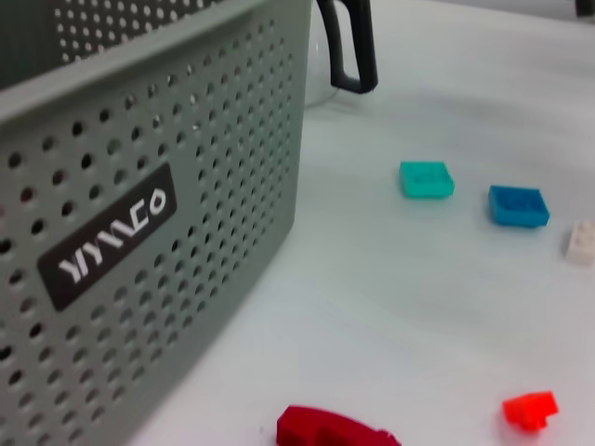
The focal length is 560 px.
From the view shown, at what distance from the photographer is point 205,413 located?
24.9 centimetres

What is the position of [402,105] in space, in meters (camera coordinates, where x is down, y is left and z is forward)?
(-0.111, -0.101, 0.519)

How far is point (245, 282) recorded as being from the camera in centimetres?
28.9

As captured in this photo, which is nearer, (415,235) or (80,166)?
(80,166)

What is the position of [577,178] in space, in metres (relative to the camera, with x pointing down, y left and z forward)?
(-0.036, -0.211, 0.421)

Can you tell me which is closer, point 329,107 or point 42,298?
point 42,298

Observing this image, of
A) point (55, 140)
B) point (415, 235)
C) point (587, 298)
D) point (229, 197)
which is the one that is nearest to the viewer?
point (55, 140)

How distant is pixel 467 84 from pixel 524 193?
0.726 ft

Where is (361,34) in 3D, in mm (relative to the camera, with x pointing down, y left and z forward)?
(-154, -55, 454)

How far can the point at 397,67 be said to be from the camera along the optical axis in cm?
59.6

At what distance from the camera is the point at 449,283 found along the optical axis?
32.1 centimetres

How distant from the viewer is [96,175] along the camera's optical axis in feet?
0.542

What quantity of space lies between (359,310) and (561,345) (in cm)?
10.1

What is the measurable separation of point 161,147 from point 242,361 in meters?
0.124

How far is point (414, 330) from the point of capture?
29.2cm

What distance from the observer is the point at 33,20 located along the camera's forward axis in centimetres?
37.8

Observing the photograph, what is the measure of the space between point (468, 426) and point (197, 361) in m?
0.125

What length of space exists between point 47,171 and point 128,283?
0.184 ft

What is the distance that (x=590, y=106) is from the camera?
20.78 inches

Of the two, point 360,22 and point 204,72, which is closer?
point 204,72

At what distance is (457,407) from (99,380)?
0.507 ft

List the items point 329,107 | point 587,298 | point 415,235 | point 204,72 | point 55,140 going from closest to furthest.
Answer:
point 55,140 → point 204,72 → point 587,298 → point 415,235 → point 329,107

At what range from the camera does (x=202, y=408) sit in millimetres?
251
